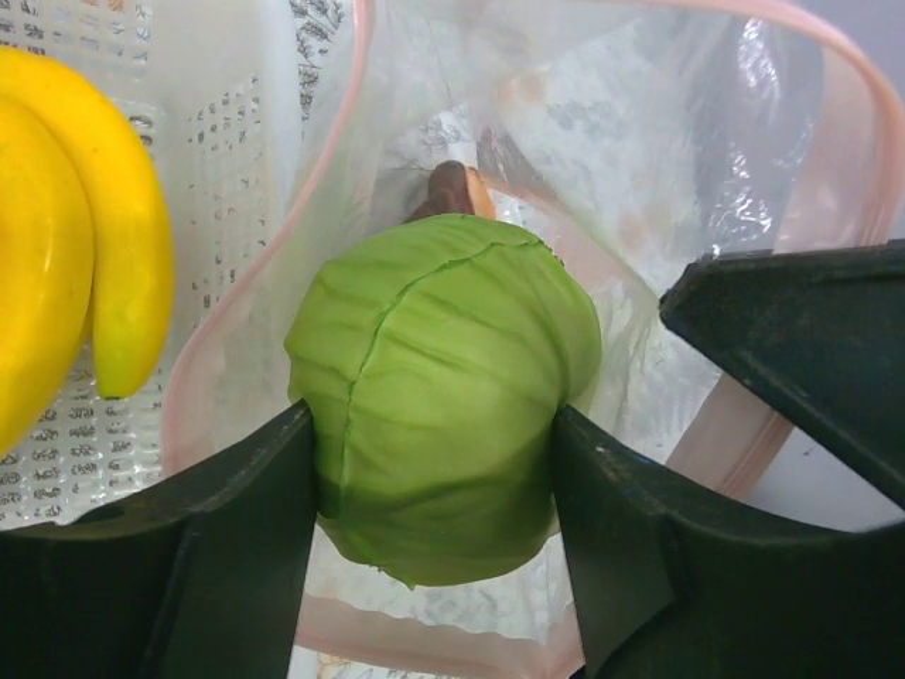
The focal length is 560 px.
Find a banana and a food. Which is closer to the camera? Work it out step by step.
Banana: pixel (133, 290), depth ~ 23.8 cm
Food: pixel (441, 343), depth ~ 12.1 cm
Depths: 12.1 < 23.8
Closer to the camera: food
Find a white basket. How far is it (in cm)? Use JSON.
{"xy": [200, 71], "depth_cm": 26.3}
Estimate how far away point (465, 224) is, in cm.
14.2
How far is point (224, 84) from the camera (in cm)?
25.2
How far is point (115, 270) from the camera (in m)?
0.236
